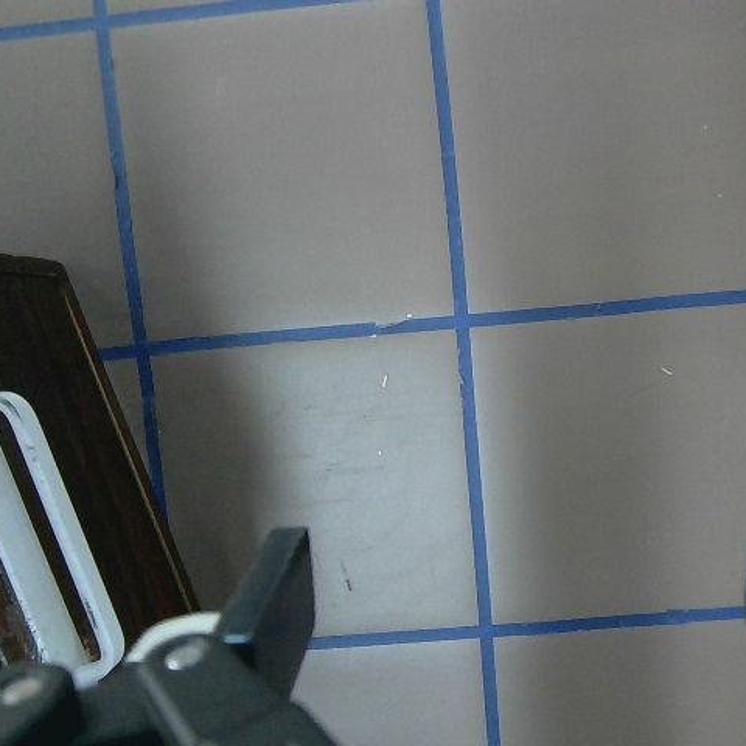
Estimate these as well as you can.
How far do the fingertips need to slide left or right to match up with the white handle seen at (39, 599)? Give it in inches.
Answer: left 9.5 inches
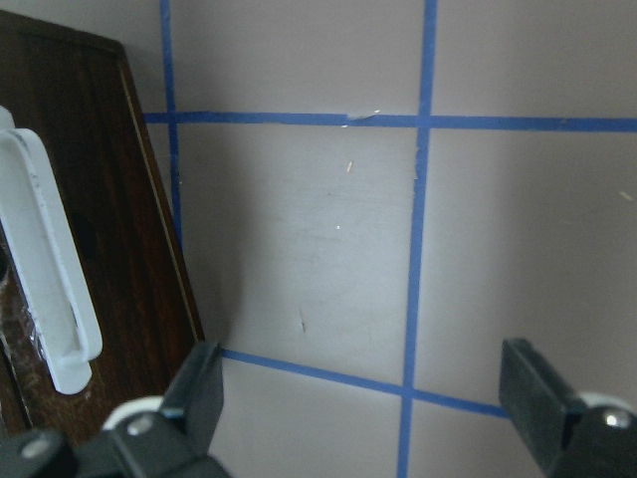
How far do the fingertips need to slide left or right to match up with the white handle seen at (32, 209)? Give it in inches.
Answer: left 8.2 inches
